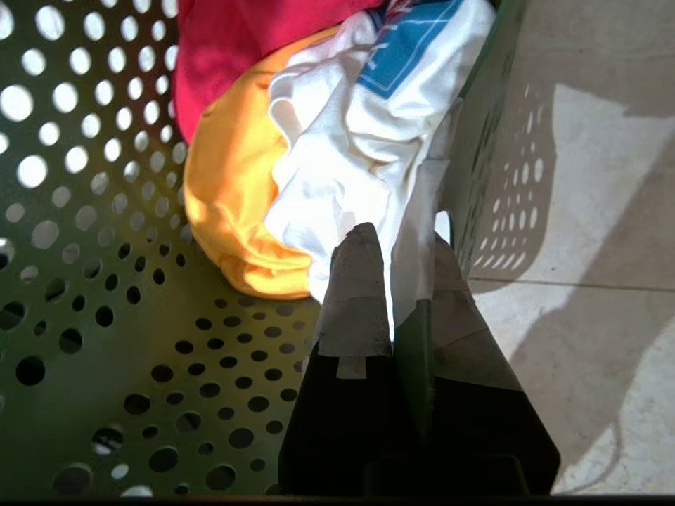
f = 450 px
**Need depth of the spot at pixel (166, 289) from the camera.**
around 34.9 centimeters

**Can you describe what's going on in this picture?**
A gripper with taped, dark fingers is positioned over the edge of a green plastic basket with round holes. Some colorful fabric lies inside the basket, and sunlight casts shadows across the pale tiled floor beside it.

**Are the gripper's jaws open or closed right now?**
They look nearly closed, with the basket's rim between them.

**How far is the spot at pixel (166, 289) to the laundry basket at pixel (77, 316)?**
around 7.6 centimeters

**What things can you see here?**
A green basket, red, orange and white cloth, gripper fingers, and a tiled floor.

